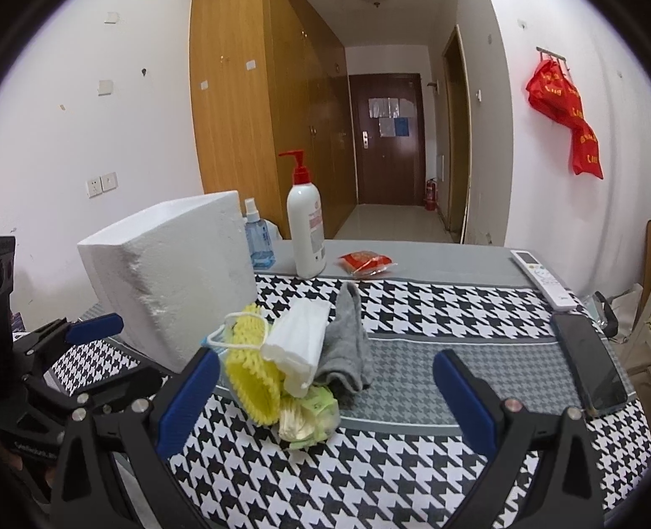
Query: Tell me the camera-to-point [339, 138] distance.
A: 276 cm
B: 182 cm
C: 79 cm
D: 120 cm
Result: A
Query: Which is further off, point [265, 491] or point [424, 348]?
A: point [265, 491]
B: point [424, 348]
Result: B
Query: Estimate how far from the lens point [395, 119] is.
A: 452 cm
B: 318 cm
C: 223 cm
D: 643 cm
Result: B
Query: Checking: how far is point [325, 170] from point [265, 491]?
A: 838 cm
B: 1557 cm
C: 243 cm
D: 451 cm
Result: C
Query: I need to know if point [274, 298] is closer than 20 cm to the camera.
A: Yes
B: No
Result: B
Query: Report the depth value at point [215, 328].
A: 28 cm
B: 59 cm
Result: A
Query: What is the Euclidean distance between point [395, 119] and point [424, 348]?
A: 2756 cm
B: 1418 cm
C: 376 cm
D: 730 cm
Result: C
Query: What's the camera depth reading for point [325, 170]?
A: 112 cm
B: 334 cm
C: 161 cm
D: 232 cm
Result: D
